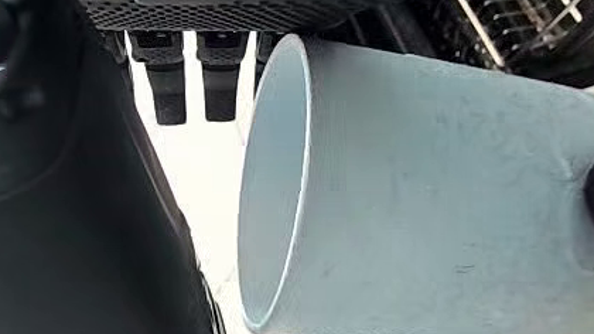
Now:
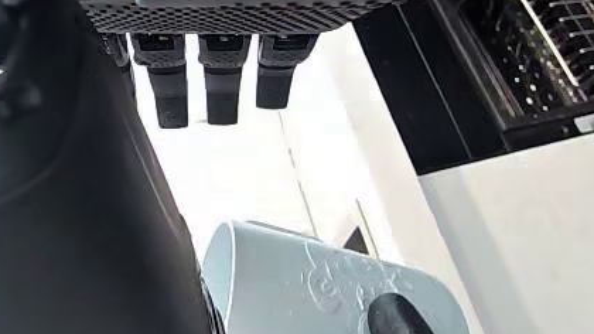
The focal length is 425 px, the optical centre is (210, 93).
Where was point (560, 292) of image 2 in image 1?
hidden
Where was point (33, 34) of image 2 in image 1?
on the gripper
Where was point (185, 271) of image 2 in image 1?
on the gripper
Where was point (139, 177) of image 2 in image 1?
on the gripper
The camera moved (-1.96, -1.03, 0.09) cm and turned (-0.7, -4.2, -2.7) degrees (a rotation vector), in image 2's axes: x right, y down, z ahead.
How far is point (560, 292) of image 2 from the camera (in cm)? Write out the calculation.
In image 1: hidden, so can't triangulate
Depth by eye ≈ 32.2 cm
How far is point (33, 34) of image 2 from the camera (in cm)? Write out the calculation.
In image 1: it moves with the camera, so can't triangulate
Depth by eye ≈ 5.2 cm
